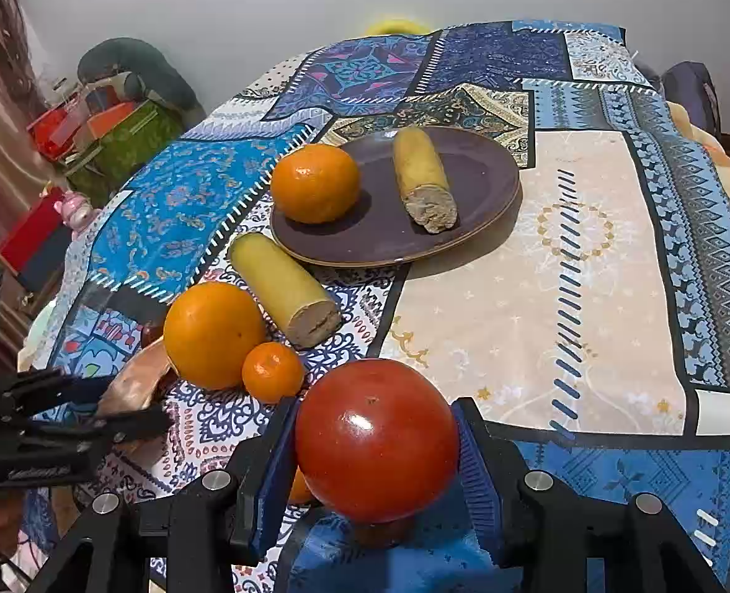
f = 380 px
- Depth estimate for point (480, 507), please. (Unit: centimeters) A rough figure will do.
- ~8 cm
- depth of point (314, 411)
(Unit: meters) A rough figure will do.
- ~0.10 m
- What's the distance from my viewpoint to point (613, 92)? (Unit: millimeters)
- ~340 mm
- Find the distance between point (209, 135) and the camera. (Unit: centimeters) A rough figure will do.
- ~49 cm
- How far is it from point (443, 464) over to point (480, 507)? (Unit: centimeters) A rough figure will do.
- ~2 cm
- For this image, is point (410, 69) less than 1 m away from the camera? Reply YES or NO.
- YES
